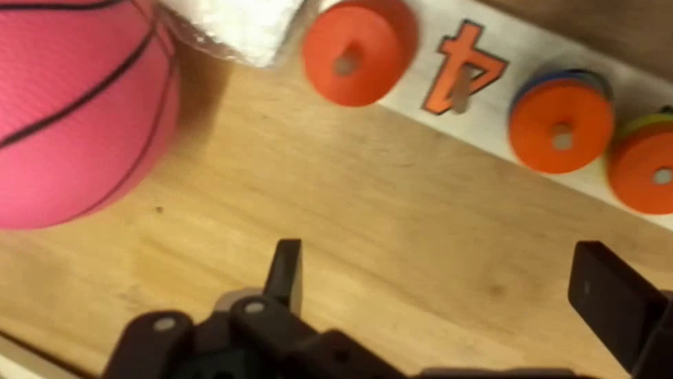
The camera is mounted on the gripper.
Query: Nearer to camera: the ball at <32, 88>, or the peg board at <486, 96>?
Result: ball
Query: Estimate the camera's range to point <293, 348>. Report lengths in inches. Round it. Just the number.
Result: 4
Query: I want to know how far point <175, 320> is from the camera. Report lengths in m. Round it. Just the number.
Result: 0.11
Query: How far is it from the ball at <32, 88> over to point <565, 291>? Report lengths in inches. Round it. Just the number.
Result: 10
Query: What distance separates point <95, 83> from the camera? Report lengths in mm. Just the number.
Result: 176
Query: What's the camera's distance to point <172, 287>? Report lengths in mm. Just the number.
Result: 333
